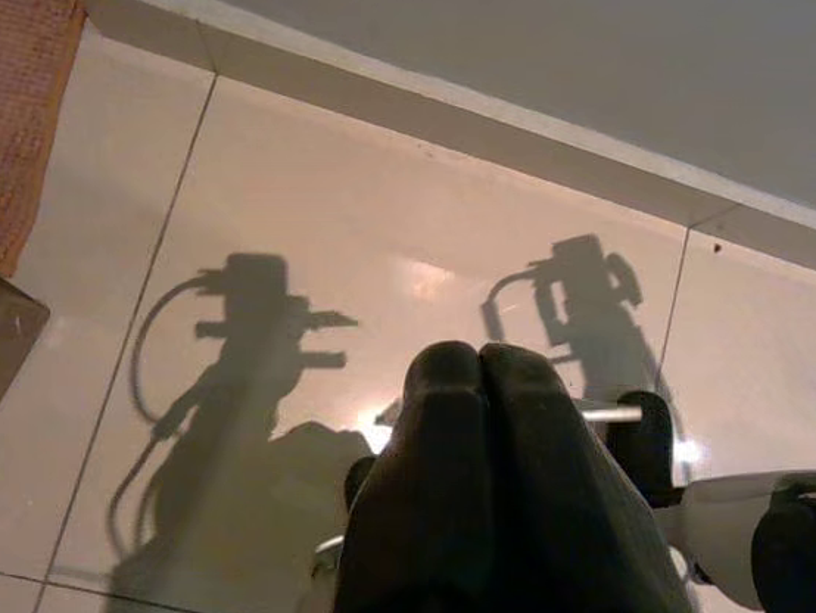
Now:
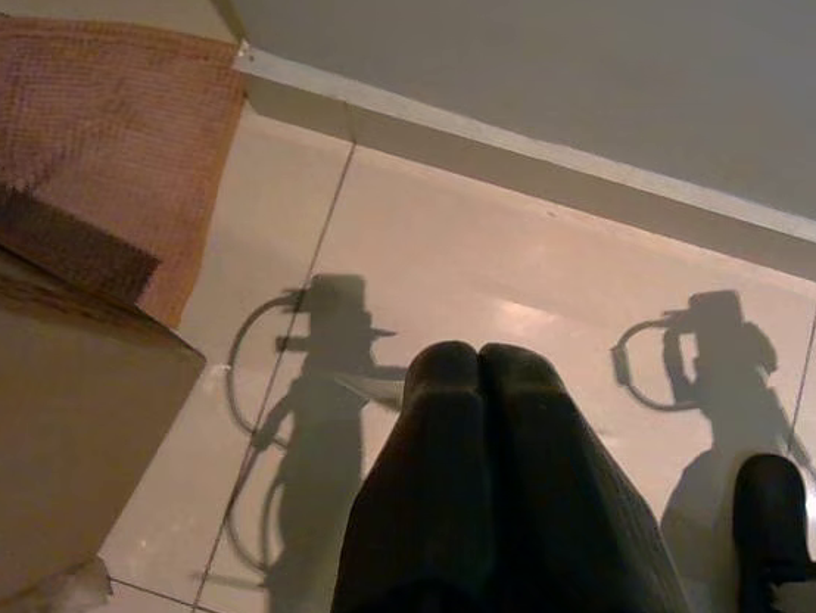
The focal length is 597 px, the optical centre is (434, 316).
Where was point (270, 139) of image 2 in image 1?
[117, 65]
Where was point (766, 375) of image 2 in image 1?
[635, 316]
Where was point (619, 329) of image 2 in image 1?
[497, 272]
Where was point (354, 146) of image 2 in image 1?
[216, 76]
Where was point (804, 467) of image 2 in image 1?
[670, 403]
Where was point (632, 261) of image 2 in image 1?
[509, 204]
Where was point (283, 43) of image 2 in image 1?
out of view
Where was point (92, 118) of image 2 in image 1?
out of view
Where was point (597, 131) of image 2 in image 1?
[466, 61]
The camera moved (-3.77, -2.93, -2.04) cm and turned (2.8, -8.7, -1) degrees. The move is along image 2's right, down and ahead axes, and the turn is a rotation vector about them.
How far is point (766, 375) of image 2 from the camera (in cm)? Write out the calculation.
Same point in image 1: (635, 316)
Lens distortion: small
With the camera's turn undone = (635, 316) rotated by (-2.8, 8.7, 1) degrees = (742, 351)
Parallax in x = 742 - 766 = -24 px
Pixels from centre = 742 - 434 = 308 px
Depth = (focal length * move right - pixels from centre * move ahead) / parallax = (597 * (-3.77) - 308 * (-2.04)) / (-24) = (-2250.69 - (-628.32)) / (-24) = -1622.37 / (-24) = 67.6 cm
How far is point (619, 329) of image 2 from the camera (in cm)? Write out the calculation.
Same point in image 1: (497, 272)
Lens distortion: small
With the camera's turn undone = (497, 272) rotated by (-2.8, 8.7, 1) degrees = (591, 302)
Parallax in x = 591 - 619 = -28 px
Pixels from centre = 591 - 434 = 157 px
Depth = (focal length * move right - pixels from centre * move ahead) / parallax = (597 * (-3.77) - 157 * (-2.04)) / (-28) = (-2250.69 - (-320.28)) / (-28) = -1930.41 / (-28) = 68.9 cm
